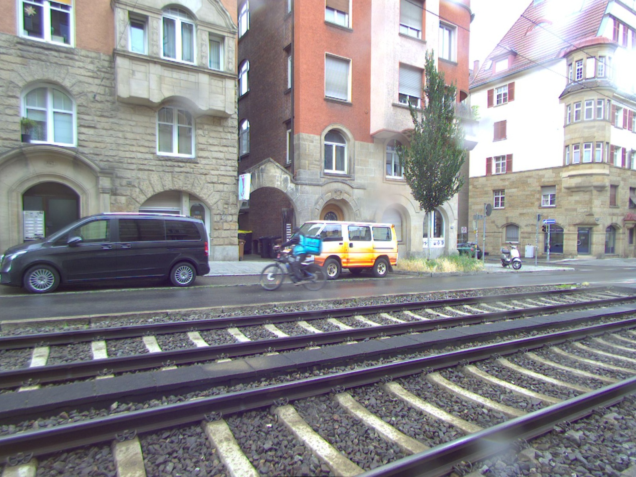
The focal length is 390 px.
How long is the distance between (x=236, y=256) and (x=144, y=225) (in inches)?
279

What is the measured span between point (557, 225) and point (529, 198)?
332cm

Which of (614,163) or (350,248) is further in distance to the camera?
(614,163)

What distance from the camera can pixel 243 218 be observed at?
77.2ft

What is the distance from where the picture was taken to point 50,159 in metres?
12.8

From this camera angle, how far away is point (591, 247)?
33.2 m

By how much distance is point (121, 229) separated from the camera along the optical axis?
9.74 metres

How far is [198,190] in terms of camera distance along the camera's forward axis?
15.4 meters

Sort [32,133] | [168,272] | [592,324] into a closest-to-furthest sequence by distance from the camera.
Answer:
[592,324] < [168,272] < [32,133]

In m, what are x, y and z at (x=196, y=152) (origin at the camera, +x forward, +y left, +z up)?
(15.29, 4.76, 3.27)

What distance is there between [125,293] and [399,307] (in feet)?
21.5

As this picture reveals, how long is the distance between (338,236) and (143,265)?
20.7ft

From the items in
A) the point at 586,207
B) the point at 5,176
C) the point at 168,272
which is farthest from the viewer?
the point at 586,207

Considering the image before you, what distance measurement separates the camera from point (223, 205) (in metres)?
16.0

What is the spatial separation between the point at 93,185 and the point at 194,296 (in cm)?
756

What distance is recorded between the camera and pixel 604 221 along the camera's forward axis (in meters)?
33.8

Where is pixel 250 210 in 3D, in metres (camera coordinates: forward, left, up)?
(22.56, 3.93, 1.58)

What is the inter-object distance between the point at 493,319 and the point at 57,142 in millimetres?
14096

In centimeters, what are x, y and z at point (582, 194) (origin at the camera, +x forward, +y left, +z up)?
(3253, -2160, 347)

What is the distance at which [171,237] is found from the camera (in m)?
10.3

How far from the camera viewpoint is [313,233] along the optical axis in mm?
10844

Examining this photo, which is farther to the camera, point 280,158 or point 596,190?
point 596,190

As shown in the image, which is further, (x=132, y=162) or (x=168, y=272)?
(x=132, y=162)
